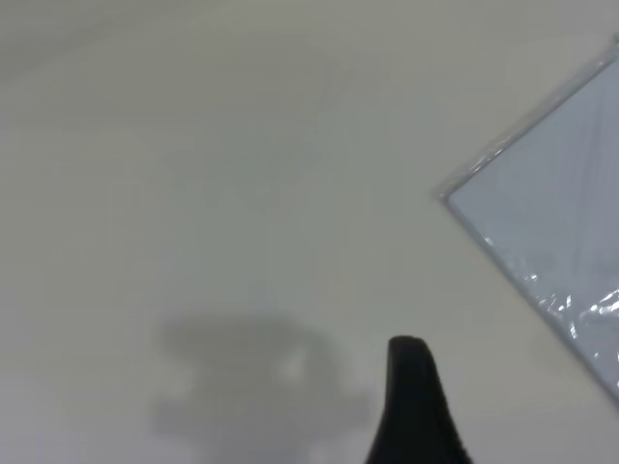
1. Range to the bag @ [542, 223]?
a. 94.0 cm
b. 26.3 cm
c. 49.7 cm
c
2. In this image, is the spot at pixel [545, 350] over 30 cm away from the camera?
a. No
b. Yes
b
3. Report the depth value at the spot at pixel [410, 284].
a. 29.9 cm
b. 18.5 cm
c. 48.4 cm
c
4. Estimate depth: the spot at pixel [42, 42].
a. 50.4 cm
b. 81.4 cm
a
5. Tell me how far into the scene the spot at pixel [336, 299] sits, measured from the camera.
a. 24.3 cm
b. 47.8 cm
b
